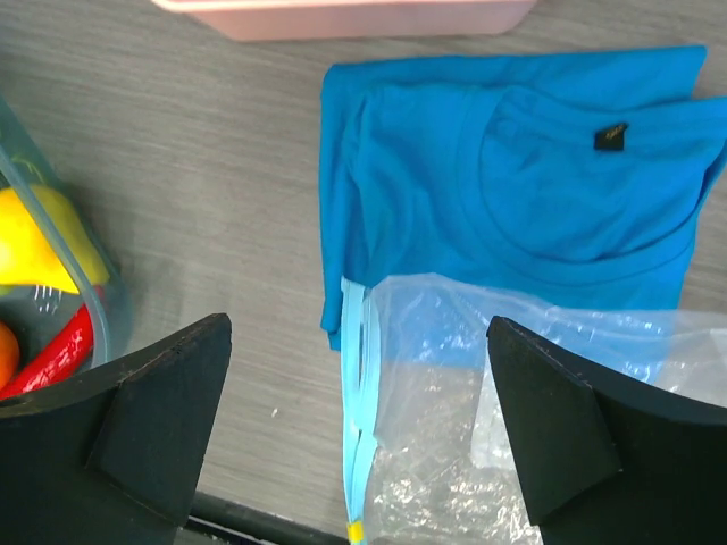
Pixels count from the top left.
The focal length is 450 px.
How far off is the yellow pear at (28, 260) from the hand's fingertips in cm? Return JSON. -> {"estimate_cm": 27.5}
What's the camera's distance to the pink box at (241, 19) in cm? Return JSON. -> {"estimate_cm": 26.3}
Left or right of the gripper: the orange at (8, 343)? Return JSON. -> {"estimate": "left"}
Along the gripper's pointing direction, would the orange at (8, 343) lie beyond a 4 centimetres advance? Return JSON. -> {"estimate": true}
